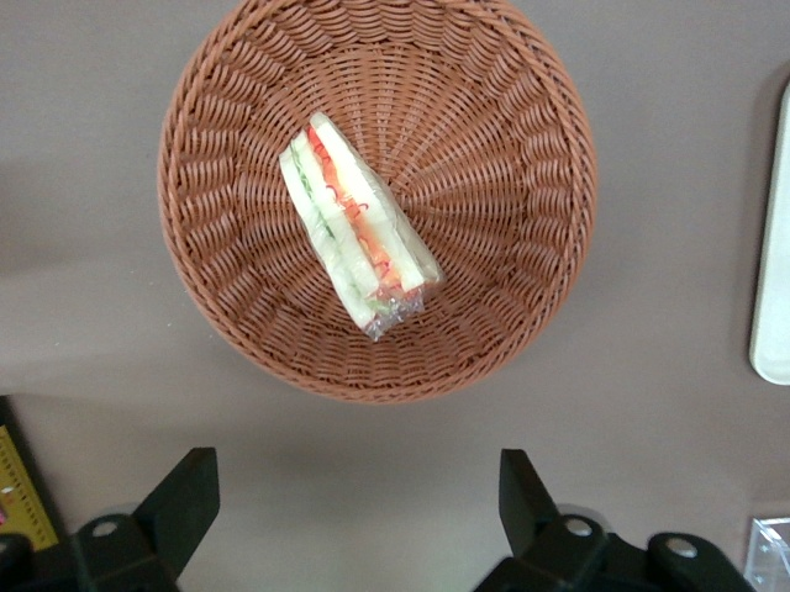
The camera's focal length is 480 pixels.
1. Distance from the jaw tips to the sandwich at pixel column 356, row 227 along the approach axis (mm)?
133 millimetres
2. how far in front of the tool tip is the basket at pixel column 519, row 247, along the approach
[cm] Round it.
22 centimetres
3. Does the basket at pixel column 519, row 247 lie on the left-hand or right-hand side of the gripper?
right
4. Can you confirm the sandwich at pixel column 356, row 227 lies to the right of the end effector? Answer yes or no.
no
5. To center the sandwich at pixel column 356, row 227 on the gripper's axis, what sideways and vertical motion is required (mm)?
left by 12 millimetres, up by 76 millimetres
